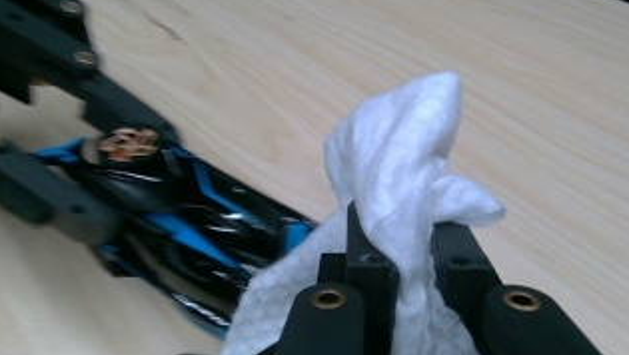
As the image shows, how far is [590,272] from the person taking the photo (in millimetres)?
182

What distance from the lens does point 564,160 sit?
23.2cm

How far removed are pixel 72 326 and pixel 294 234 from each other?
0.357ft

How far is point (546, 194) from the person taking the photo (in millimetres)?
215

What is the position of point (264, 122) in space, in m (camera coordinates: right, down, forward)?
(-0.028, -0.032, 0.259)

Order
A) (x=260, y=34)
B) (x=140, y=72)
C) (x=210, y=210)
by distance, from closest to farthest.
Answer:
(x=210, y=210) < (x=140, y=72) < (x=260, y=34)

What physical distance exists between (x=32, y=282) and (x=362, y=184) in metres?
0.164

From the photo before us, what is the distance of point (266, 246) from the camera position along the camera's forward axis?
5.07 inches

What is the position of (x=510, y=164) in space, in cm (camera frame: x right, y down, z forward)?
(10.8, -0.7, 23.1)

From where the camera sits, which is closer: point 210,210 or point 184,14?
point 210,210

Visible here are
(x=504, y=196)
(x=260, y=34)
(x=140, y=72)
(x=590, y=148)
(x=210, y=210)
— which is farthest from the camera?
(x=260, y=34)

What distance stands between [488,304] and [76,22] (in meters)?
0.176

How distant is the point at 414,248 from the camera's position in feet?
0.270

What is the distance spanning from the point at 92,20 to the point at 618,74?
1.270 ft

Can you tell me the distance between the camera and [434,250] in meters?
0.082

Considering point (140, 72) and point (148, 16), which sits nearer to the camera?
point (140, 72)

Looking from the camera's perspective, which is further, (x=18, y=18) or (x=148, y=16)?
(x=148, y=16)

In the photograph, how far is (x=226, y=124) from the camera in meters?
0.257

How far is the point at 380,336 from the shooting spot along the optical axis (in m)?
0.074

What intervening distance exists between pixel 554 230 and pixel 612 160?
0.235ft

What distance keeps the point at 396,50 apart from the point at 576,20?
0.552ft

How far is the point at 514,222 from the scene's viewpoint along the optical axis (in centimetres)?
20.3

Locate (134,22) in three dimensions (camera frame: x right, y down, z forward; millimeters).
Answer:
(-133, -115, 343)
